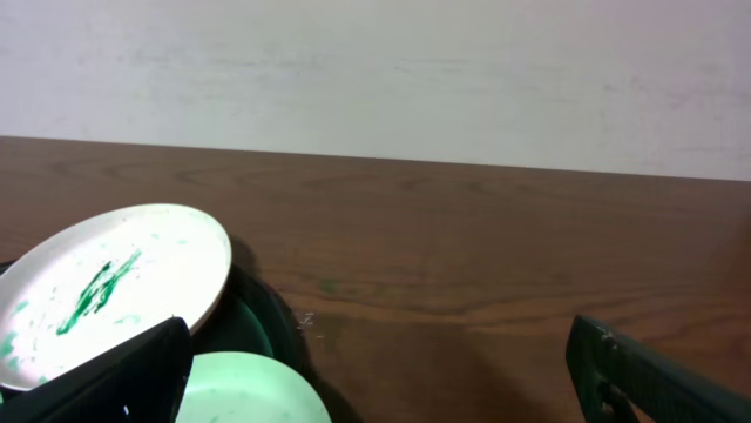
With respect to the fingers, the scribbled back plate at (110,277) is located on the left.
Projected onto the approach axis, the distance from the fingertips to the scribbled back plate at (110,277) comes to 199 mm.
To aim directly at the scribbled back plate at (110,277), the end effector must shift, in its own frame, down.
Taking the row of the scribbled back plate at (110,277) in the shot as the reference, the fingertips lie below it.
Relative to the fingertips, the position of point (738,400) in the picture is lower.
